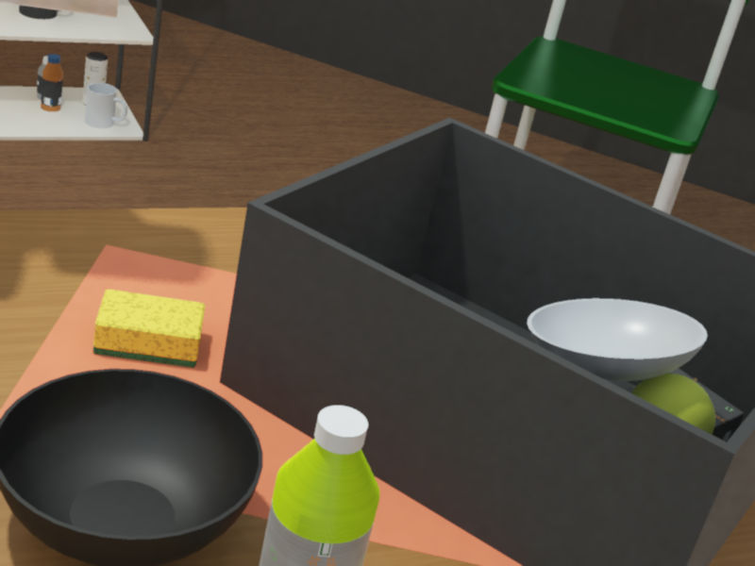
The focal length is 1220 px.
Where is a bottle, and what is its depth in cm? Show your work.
Location: (324, 498)
Endpoints: (275, 480), (378, 501)
Span in the image = √((378 − 275)² + (501 − 480)²) = 105 px
True span ≈ 6.3 cm
Distance = focal length × true span ÷ span in the image = 1220 × 6.3 ÷ 105 = 73.2 cm
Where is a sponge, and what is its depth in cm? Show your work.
Location: (148, 328)
Endpoints: (96, 321), (200, 335)
Span in the image = √((200 − 96)² + (335 − 321)²) = 105 px
True span ≈ 8.5 cm
Distance = focal length × true span ÷ span in the image = 1220 × 8.5 ÷ 105 = 98.8 cm
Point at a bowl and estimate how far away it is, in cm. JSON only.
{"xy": [126, 465], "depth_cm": 89.4}
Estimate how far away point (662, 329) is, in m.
0.95
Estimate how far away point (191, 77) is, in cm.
342.7
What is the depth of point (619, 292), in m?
1.11
